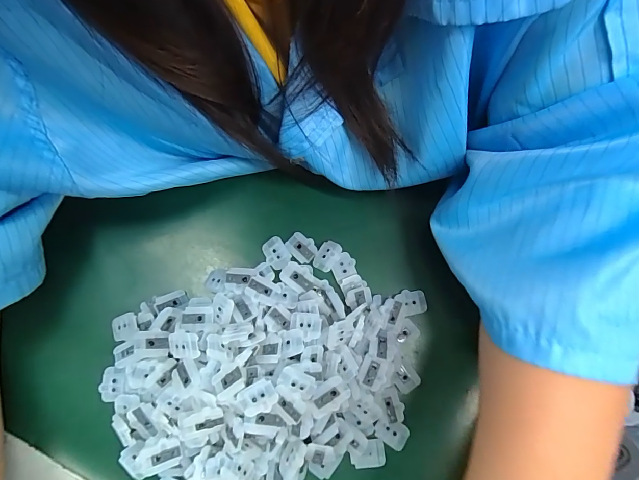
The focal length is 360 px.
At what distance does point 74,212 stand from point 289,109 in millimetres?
179

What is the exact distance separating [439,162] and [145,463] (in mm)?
243

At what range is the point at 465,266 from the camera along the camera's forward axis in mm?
189

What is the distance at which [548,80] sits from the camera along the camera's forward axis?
15.4 cm

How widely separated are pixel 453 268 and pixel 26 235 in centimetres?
25.0

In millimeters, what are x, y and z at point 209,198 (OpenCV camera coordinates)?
(-80, -29, 264)

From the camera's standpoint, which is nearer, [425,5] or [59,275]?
[425,5]

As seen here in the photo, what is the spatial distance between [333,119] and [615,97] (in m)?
0.125

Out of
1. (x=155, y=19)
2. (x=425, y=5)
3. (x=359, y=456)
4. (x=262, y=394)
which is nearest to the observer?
(x=425, y=5)

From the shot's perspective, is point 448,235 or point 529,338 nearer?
point 529,338

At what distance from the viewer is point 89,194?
214 millimetres

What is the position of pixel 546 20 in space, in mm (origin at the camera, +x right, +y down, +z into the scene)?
(91, -87, 144)

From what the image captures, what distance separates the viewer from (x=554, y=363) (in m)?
0.147

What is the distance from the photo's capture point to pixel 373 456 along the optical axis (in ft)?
0.712

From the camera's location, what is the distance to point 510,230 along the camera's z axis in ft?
0.598

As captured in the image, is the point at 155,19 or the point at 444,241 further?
the point at 444,241

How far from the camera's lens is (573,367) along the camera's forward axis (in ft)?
0.474

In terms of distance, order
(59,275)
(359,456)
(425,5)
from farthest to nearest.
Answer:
(59,275) → (359,456) → (425,5)

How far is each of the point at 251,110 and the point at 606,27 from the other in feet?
0.528

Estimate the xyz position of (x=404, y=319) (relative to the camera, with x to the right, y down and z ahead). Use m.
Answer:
(0.057, 0.054, 0.236)

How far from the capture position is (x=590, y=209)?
162 millimetres

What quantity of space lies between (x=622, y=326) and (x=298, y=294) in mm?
171

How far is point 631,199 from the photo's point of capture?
0.519 ft
